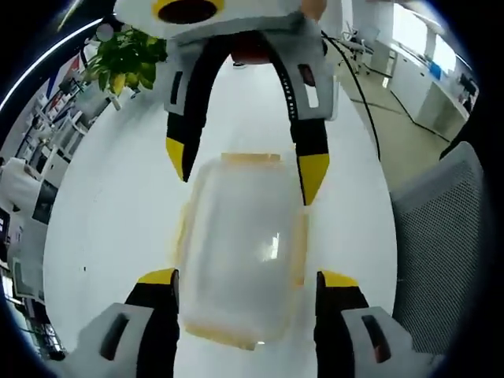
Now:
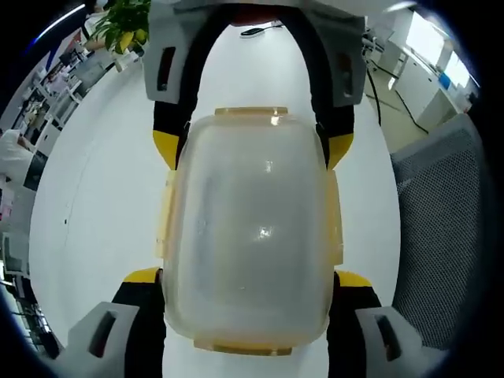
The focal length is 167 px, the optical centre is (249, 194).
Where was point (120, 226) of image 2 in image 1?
hidden
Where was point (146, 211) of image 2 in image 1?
hidden
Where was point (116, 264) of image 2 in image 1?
hidden
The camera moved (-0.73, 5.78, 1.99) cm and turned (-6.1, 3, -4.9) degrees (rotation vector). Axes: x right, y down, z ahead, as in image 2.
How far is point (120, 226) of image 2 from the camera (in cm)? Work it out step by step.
In image 1: hidden, so can't triangulate
Depth ≈ 17.4 cm
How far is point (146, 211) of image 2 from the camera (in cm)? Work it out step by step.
In image 1: hidden, so can't triangulate
Depth ≈ 17.9 cm
